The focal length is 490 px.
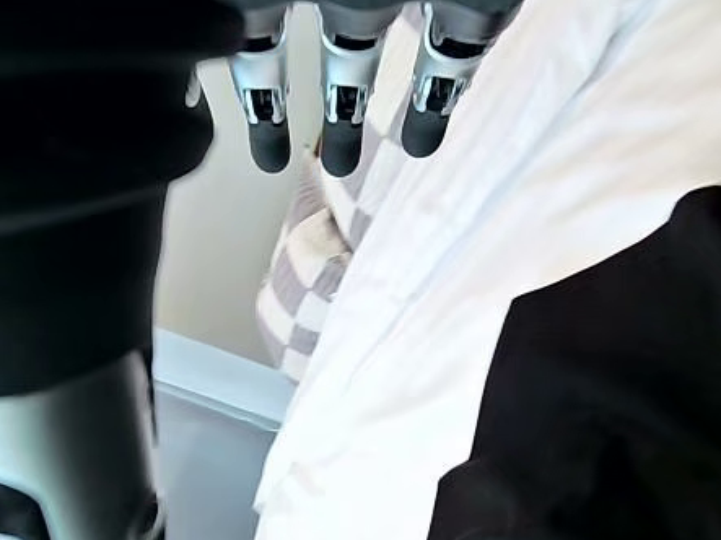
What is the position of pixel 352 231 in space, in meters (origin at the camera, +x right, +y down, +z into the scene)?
(-0.015, -0.065, 0.844)

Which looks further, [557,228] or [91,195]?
[557,228]

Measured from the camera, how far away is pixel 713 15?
0.262 meters

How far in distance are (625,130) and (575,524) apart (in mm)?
205

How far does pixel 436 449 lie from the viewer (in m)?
0.351

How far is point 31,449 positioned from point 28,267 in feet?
0.085

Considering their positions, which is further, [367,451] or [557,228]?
[367,451]

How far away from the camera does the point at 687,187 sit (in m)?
0.236

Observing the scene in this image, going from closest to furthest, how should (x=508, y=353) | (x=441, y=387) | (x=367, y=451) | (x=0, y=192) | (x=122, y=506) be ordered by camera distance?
(x=0, y=192) → (x=122, y=506) → (x=508, y=353) → (x=441, y=387) → (x=367, y=451)

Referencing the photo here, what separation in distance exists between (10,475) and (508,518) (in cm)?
20.0

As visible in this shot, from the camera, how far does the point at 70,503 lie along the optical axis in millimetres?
63

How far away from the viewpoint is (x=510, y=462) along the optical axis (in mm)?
240

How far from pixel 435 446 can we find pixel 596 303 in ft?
0.550

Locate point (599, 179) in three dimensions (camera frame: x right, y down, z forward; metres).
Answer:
(0.131, -0.050, 0.289)

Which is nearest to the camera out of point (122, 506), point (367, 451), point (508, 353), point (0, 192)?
point (0, 192)

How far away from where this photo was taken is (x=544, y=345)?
0.258m

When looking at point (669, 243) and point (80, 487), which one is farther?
point (669, 243)

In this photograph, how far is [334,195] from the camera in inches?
32.95

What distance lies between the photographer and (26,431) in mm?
57

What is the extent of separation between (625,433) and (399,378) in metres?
0.283

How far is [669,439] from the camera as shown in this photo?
0.595 feet

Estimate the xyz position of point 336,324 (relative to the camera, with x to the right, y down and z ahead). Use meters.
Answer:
(-0.040, 0.088, 0.783)

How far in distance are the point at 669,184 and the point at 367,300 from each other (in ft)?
1.379
